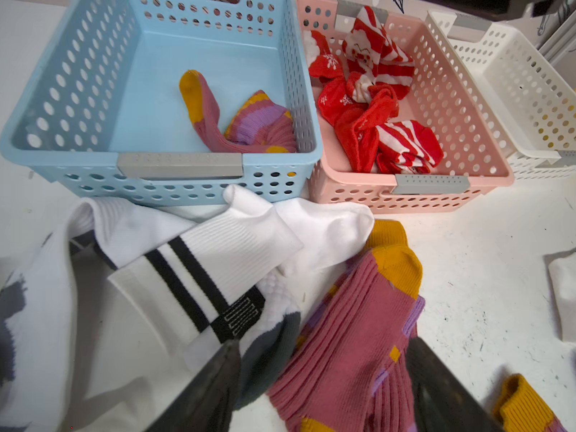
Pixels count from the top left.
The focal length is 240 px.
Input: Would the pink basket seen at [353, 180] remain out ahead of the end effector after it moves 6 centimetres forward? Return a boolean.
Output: true
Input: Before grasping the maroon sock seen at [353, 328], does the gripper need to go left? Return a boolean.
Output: false
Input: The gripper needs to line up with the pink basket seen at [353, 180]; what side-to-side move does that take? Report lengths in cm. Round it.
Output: It comes to 3 centimetres to the right.
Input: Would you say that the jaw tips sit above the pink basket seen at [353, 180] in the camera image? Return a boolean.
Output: False.
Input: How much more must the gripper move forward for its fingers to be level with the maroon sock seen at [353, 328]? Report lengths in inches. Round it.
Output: I'd say 3 inches.
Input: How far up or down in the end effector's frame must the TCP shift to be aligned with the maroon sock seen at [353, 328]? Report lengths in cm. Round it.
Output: You'd move 9 centimetres down.
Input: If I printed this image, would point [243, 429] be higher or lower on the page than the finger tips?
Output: In the image, point [243, 429] appears lower than the finger tips.
